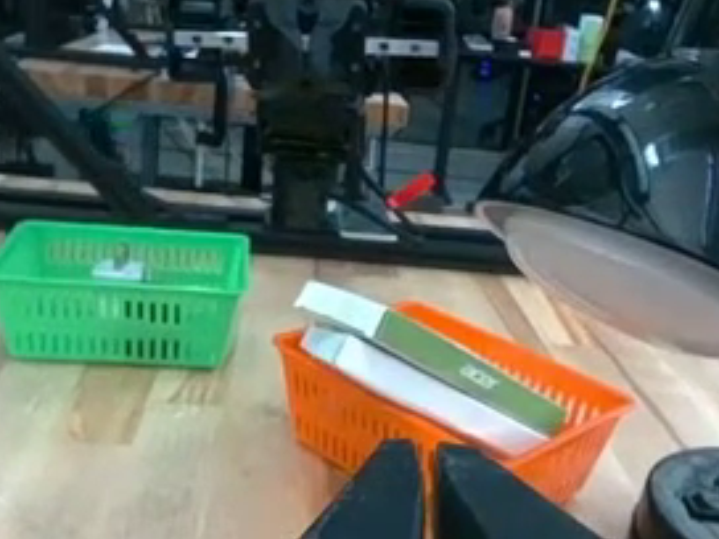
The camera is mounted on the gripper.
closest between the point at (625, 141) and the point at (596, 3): The point at (625, 141).
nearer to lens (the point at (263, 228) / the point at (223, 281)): The point at (223, 281).
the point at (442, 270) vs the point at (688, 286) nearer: The point at (688, 286).
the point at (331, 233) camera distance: 726mm.
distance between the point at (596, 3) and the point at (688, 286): 3724mm.
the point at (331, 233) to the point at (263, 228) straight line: 58mm.
